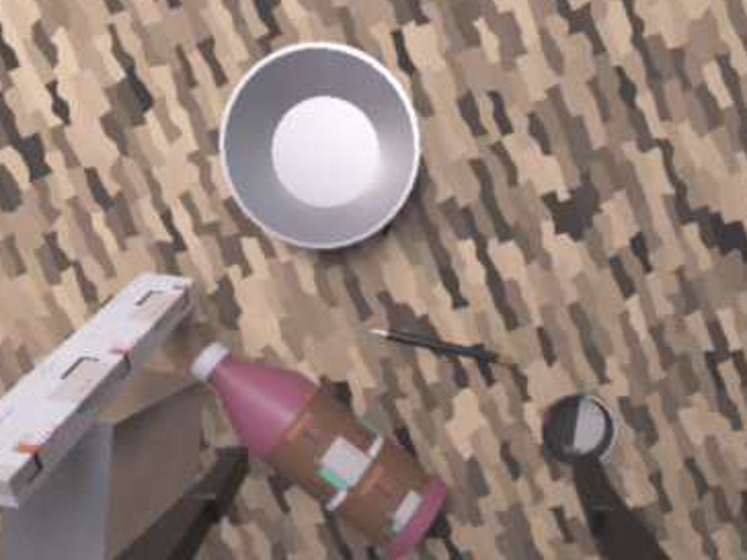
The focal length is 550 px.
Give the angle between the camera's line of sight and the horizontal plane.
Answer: 82°
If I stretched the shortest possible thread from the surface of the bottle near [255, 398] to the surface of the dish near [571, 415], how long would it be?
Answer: 8.2 cm
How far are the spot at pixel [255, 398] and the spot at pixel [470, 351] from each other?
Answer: 16.4 cm
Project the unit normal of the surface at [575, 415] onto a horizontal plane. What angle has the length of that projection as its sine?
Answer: 0°
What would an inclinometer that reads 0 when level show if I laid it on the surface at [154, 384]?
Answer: 90°
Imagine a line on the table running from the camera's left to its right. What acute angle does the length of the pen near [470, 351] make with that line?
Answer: 12°
